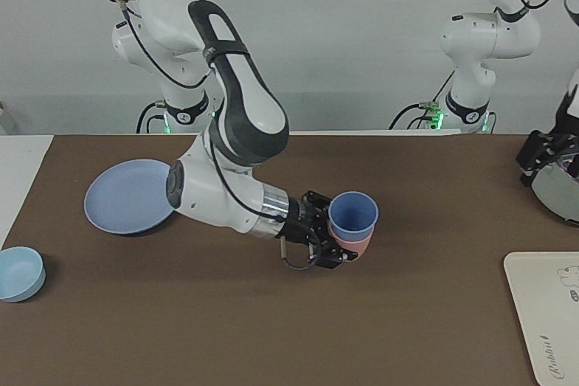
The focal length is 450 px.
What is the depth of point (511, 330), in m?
0.921
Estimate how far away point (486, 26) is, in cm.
110.8
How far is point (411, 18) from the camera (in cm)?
165.1
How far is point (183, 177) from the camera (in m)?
0.634
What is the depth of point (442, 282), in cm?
99.0
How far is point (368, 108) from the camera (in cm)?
199.7
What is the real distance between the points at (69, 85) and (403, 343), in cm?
170.3
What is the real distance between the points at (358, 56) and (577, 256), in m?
1.134
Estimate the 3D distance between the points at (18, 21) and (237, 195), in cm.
149.2
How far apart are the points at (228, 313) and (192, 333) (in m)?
0.080
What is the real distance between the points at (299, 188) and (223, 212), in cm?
48.3
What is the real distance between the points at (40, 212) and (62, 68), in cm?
95.2
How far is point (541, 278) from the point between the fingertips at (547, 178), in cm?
32.3
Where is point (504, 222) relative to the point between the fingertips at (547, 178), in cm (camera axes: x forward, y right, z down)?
32.6, 5.5, 7.2
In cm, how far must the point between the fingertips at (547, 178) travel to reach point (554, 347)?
36.3
